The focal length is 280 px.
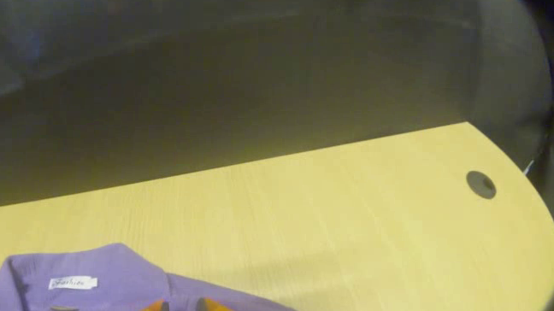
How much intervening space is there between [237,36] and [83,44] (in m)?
0.15

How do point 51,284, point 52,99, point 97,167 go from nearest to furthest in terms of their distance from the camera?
point 51,284 < point 52,99 < point 97,167

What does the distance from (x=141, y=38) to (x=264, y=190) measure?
0.23 metres

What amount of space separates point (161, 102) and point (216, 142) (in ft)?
0.29

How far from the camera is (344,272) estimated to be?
220mm

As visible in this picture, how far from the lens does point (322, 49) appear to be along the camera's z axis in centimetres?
30.8

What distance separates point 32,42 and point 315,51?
306mm

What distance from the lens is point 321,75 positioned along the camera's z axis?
327 mm

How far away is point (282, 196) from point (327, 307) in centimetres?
14.5

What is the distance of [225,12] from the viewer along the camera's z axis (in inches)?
9.54

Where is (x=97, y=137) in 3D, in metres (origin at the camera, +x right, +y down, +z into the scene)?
(-0.194, -0.026, 0.253)

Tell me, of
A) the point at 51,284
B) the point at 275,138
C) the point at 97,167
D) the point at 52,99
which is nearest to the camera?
the point at 51,284

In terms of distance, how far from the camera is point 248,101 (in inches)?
12.27

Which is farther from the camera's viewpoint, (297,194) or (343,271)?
(297,194)

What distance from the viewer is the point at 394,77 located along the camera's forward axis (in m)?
0.36

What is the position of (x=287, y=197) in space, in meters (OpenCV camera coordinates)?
(0.013, 0.052, 0.300)

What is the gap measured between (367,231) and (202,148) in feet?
0.71

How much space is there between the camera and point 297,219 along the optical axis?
273mm

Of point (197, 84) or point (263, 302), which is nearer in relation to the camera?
point (263, 302)

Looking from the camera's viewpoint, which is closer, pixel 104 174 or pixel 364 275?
pixel 364 275

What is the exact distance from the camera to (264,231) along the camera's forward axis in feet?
0.84

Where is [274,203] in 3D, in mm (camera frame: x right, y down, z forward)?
(-1, 58, 292)

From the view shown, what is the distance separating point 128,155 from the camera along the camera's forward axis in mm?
283
